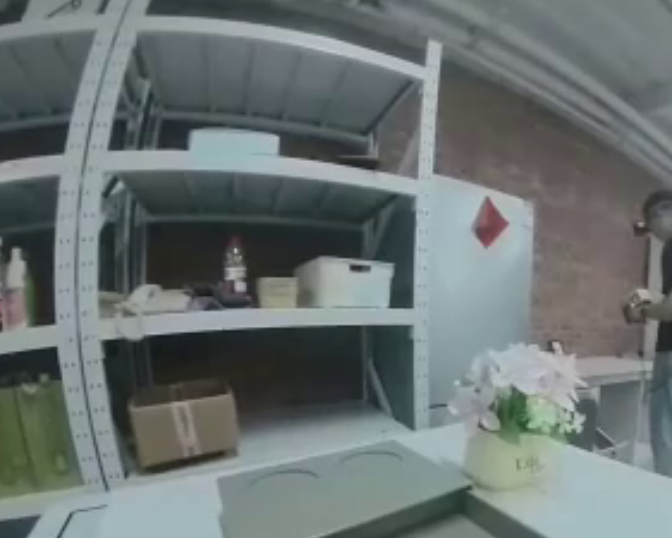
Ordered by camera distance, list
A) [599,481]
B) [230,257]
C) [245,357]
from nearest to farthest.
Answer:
1. [599,481]
2. [230,257]
3. [245,357]

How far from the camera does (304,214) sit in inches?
65.73

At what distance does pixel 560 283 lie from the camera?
87.65 inches

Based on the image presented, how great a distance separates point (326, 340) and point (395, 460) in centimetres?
134.3

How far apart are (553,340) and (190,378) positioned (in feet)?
7.137

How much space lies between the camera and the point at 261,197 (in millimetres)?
1434

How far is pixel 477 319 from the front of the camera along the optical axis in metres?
1.316

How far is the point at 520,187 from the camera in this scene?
219.1 cm

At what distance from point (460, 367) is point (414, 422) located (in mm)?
287

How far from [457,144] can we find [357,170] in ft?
3.856

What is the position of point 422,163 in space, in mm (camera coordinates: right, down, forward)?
(261, -355, 1237)

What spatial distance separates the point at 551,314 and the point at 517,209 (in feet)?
3.928

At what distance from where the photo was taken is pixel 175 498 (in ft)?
1.476

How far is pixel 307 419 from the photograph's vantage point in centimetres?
140.9

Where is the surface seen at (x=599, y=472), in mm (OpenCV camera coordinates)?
(355, 276, 356)

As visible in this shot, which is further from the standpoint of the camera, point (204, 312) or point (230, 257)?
point (230, 257)

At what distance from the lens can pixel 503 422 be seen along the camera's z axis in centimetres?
35.7

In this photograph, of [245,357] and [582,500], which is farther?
[245,357]

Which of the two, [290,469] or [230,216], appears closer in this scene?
[290,469]

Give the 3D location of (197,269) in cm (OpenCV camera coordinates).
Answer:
(-57.0, -1.7, 163.9)

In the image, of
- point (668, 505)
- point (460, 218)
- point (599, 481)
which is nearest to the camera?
point (668, 505)

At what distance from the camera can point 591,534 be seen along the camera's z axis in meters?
0.229

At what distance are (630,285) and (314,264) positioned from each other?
2.803 meters
